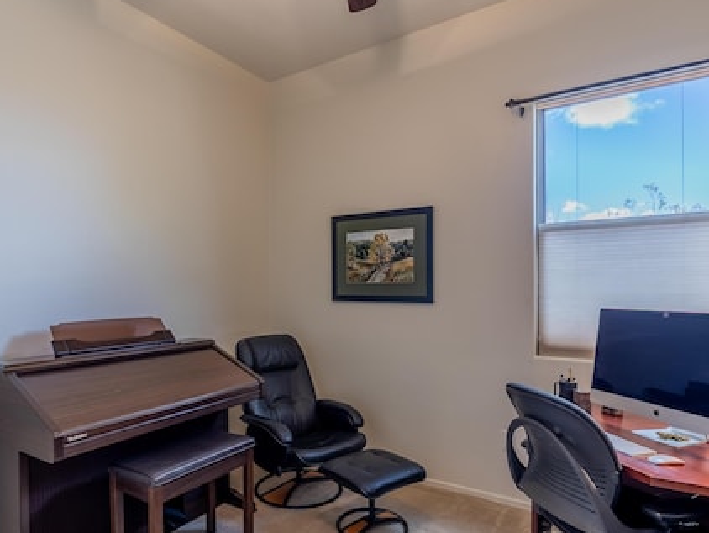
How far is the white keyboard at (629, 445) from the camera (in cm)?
188.4
